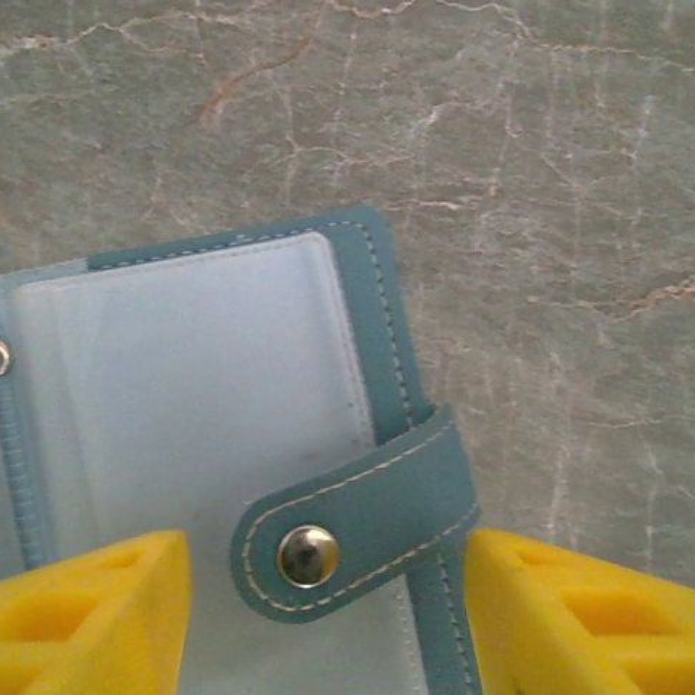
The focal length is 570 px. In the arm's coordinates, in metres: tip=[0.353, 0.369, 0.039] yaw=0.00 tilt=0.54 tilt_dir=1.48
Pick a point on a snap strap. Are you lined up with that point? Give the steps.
Snap strap: pixel (355, 529)
Going straight down, the gripper lands at: (328, 555)
Error right in the picture ≈ 0.005 m
Error up in the picture ≈ 0.005 m
Picture right, in the arm's axes = (cos(yaw), sin(yaw)) = (cos(0.00), sin(0.00)) = (1.000, 0.000)
Picture up, in the arm's axes = (-sin(yaw), cos(yaw)) = (0.000, 1.000)
Move = error right × picture right + error up × picture up = 0.005 × (1.000, 0.000) + 0.005 × (0.000, 1.000) = (0.005, 0.005) m
Goal = tip + move = (0.353, 0.369) + (0.005, 0.005) = (0.358, 0.374) m
Distance to move = √(0.005² + 0.005²) = 0.007 m
Lined up (within 0.02 m)? 0.007 < 0.02, so yes
